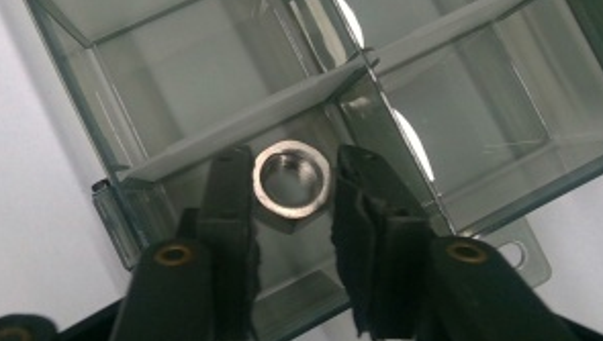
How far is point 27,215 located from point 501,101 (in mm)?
156

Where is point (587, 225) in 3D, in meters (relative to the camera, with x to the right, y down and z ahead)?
(0.095, 0.018, 0.159)

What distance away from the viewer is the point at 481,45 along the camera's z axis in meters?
0.153

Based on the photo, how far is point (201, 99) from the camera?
0.138 meters

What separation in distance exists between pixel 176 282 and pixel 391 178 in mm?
45

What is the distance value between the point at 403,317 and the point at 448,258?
16 mm

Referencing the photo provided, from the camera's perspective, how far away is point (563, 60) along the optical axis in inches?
6.18

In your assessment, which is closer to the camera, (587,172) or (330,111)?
(587,172)

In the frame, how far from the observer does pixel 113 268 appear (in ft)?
0.433

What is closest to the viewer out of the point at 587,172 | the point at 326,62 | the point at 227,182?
the point at 227,182

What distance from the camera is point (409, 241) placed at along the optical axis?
75 mm

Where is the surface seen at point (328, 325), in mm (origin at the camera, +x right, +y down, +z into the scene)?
(8, 49, 142)

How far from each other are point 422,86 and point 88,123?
0.342ft

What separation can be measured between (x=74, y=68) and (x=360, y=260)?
0.106 m

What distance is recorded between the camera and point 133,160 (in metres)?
0.133

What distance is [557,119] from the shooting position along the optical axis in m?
0.156

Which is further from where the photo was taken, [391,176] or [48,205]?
[48,205]

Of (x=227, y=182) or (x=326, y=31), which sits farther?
(x=326, y=31)

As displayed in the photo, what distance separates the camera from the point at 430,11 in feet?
0.497

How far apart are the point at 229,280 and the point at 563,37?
144mm

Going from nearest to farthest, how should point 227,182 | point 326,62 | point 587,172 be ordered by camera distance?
point 227,182, point 587,172, point 326,62

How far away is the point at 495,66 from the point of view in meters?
0.154

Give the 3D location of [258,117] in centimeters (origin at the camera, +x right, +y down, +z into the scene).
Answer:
(-1.1, -1.3, 10.7)
